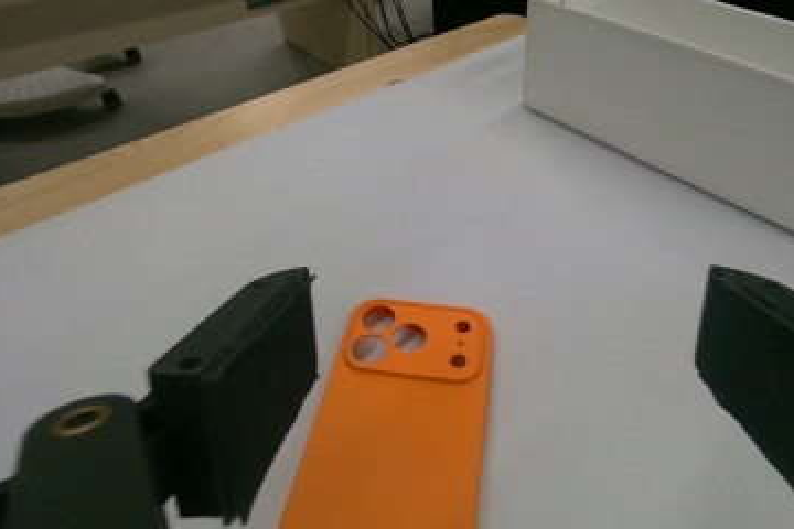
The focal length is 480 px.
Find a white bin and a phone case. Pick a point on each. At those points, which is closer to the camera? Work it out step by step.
White bin: at (717, 109), depth ≈ 30.5 cm
Phone case: at (402, 435), depth ≈ 20.6 cm
Compare the depths: 20.6 < 30.5
Closer to the camera: phone case
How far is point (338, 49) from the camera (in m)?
1.72
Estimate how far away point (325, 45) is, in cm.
176.8
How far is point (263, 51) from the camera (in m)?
1.88
